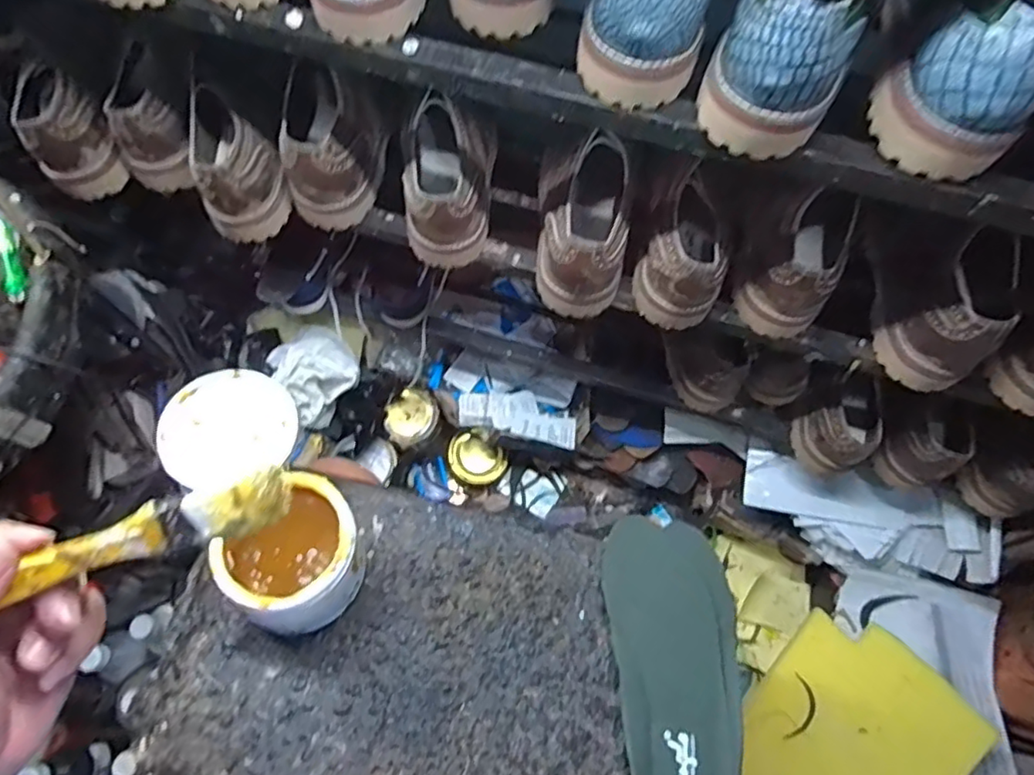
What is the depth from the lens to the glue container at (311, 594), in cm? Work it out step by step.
Opposite edges: (225, 597), (341, 493)
Real span across the line of sight ~ 12.6 cm
Span in pixels = sqrt((341 - 225)**2 + (597 - 493)**2) = 156 px
Focal length ~ 610 px
Depth = focal length * real span / span in pixels = 610 * 12.6 / 156 = 49.3 cm
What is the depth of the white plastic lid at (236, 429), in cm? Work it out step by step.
Opposite edges: (155, 430), (299, 429)
Real span across the line of sight ~ 12.3 cm
Span in pixels = sqrt((299 - 155)**2 + (430 - 429)**2) = 144 px
Depth = focal length * real span / span in pixels = 610 * 12.3 / 144 = 52.1 cm
